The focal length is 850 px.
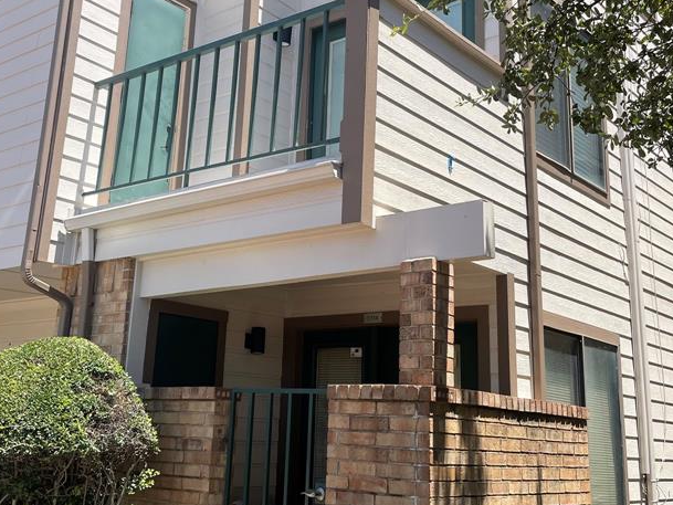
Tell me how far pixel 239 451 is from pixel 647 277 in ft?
15.7

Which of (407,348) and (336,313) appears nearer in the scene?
(407,348)

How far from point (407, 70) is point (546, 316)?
256 cm

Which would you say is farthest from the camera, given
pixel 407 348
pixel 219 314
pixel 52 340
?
pixel 219 314

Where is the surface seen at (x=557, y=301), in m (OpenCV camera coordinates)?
(1.95, 0.42, 7.58)

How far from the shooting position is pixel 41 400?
18.9 feet

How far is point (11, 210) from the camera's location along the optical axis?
7.37 metres

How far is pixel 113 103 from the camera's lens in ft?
24.8

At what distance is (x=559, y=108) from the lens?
8481 millimetres

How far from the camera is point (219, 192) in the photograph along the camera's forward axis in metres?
6.29

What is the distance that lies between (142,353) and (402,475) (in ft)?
9.08

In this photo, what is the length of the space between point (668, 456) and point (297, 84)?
6.09m

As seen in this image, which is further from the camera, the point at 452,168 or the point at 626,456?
the point at 626,456

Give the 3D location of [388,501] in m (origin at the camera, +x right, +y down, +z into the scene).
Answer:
(0.31, 1.48, 5.20)

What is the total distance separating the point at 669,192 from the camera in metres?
10.5

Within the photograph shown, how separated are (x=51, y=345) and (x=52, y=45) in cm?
283

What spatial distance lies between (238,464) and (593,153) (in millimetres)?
4858

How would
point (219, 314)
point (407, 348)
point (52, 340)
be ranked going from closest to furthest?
point (407, 348), point (52, 340), point (219, 314)

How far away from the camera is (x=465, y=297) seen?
7.77 m

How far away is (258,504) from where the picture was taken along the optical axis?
8474 millimetres

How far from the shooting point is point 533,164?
7.58m

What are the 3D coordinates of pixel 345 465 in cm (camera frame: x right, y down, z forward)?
(5, 133, 542)
